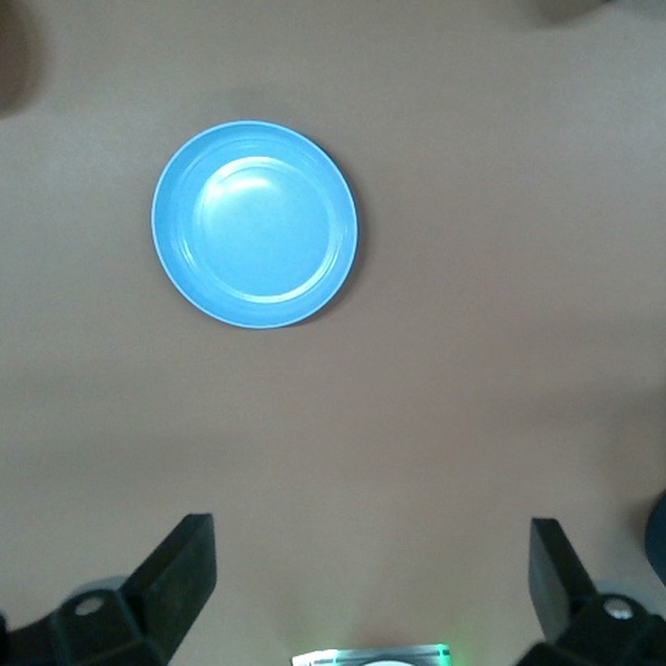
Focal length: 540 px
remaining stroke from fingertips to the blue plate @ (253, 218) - 15.6 inches
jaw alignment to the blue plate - left: 5.8 inches / up: 5.2 inches
